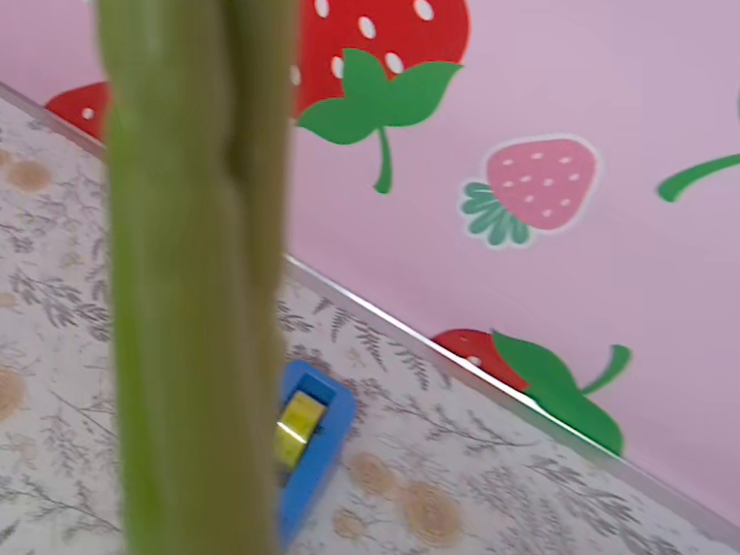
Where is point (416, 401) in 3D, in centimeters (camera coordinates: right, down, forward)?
(2.8, 8.3, 51.8)

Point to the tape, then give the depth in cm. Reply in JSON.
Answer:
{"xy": [314, 441], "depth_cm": 40.3}

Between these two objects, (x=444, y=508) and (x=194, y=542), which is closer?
(x=194, y=542)

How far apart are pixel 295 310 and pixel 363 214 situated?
3.66 inches

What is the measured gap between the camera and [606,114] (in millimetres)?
456

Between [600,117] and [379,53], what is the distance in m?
0.148

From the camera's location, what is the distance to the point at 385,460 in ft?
1.548

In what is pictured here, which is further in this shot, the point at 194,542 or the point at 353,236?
the point at 353,236

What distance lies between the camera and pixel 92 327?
45.3 centimetres

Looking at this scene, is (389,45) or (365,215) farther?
(365,215)

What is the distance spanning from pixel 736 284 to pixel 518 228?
127mm

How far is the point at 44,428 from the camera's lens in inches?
15.32

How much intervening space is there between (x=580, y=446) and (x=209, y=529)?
50.8cm

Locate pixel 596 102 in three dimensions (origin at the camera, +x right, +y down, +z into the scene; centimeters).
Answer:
(13.5, -10.5, 45.3)

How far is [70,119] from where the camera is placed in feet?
2.055

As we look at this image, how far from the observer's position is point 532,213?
1.652 feet

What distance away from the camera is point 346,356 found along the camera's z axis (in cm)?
52.3

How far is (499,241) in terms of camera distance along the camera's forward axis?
0.522 m
